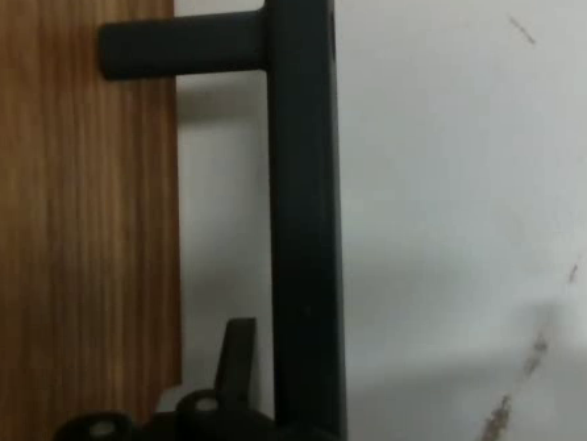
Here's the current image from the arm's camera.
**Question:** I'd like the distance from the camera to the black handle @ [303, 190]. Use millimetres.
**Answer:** 172 millimetres.

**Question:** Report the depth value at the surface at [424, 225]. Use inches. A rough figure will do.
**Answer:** 9 inches.

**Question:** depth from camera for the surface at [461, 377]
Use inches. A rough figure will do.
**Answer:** 9 inches.

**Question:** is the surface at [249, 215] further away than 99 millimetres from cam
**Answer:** Yes.

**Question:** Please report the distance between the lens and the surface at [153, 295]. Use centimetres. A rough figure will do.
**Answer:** 22 centimetres.

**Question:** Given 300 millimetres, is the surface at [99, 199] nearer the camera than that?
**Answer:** Yes.

